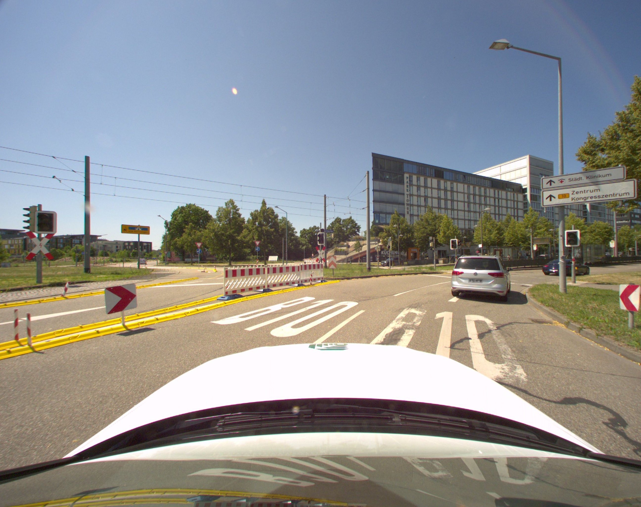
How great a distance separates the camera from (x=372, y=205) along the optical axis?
68.8 feet

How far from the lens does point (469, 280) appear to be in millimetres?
8116

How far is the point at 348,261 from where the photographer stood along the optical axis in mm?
60901

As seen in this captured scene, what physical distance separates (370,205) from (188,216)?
2439 inches

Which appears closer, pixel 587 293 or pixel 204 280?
pixel 587 293

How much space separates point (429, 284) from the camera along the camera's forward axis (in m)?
13.1

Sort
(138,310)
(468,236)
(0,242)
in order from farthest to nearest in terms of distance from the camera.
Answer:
(0,242), (468,236), (138,310)

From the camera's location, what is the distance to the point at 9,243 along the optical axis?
48.5 metres

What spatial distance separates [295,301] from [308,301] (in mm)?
428

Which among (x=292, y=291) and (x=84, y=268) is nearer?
(x=292, y=291)

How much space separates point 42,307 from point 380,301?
7.76m

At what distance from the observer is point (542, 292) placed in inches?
359

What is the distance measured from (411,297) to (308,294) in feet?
12.7

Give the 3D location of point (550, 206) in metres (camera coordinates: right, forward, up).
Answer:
(9.48, 10.09, 1.90)

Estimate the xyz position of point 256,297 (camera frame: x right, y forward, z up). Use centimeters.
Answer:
(-241, 848, -158)

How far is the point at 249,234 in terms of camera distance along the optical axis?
4862 cm

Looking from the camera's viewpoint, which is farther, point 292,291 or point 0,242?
point 0,242

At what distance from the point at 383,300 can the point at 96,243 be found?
2190cm

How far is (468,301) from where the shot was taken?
833cm

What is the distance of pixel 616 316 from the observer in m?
5.43

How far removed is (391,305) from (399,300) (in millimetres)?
1084

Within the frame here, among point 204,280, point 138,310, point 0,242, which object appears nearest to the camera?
point 138,310

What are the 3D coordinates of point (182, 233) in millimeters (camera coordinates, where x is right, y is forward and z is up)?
(-37955, 63865, 4928)
